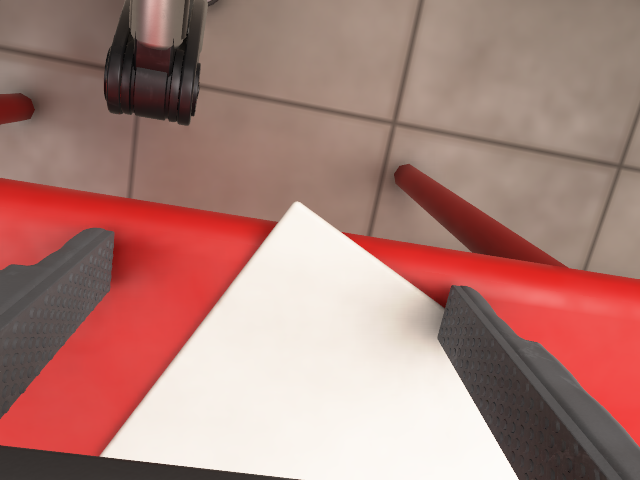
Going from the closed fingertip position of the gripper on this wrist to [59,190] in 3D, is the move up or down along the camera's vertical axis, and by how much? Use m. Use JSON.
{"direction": "up", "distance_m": 0.037}

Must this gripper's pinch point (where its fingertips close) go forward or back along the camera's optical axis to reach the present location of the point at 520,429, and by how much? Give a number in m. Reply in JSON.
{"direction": "back", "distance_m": 0.065}

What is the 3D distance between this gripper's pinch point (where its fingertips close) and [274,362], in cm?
3.3

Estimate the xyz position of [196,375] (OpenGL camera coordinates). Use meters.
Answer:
(-0.050, -0.055, -0.216)

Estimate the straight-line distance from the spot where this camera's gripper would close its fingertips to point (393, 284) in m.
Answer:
0.043

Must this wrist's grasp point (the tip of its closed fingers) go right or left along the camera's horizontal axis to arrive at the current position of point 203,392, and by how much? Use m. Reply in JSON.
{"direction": "left", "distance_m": 0.033}

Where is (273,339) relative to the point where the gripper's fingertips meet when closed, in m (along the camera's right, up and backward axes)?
(-0.005, -0.022, -0.007)

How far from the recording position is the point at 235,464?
230 mm

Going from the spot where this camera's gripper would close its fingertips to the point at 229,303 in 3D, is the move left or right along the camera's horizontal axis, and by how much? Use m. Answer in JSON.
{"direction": "left", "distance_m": 0.021}

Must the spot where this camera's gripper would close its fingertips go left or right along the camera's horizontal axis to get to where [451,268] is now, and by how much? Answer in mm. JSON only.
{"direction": "right", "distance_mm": 68}

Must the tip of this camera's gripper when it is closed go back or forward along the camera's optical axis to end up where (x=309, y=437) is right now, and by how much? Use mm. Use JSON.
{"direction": "forward", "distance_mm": 21}

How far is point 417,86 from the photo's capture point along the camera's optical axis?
0.639 metres

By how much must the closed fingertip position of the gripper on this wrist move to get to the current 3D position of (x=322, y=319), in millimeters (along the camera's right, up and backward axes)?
(15, -13, -6)

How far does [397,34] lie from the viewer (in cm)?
62.0

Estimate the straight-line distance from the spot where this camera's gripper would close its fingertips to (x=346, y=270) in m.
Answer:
0.025

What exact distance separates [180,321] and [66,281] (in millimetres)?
64

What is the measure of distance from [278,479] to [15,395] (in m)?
0.090

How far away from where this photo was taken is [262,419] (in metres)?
0.224

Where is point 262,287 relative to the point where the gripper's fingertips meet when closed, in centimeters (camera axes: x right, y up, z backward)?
(-0.8, 0.0, 0.0)

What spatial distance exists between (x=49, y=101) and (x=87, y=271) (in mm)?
530
